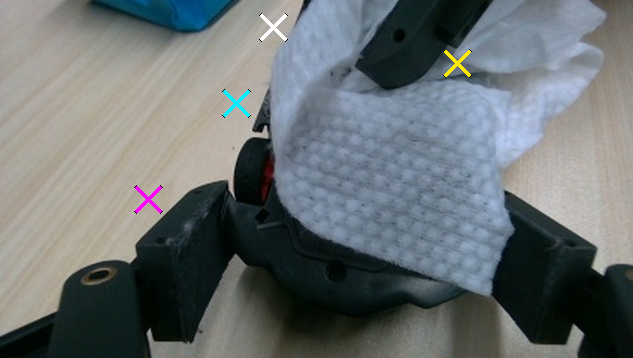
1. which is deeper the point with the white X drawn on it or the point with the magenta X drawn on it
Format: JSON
{"value": "point with the white X drawn on it"}
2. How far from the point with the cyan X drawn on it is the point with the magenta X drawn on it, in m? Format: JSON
{"value_m": 0.057}
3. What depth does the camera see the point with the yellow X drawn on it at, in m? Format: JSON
{"value_m": 0.089}
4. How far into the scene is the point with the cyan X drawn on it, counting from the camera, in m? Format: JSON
{"value_m": 0.151}
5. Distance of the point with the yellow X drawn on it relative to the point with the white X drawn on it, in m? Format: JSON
{"value_m": 0.121}
